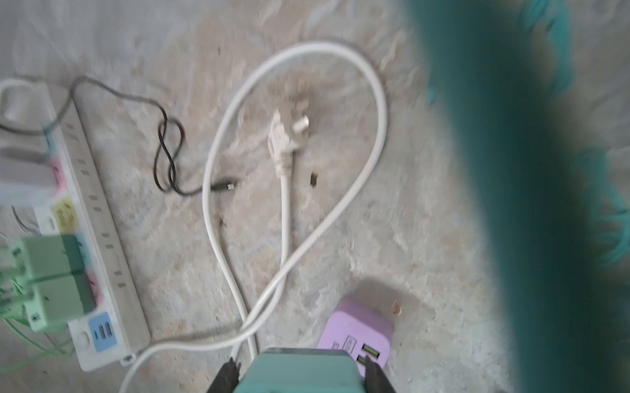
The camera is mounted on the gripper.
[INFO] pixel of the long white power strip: (103, 233)
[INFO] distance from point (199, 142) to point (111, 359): 23 centimeters.
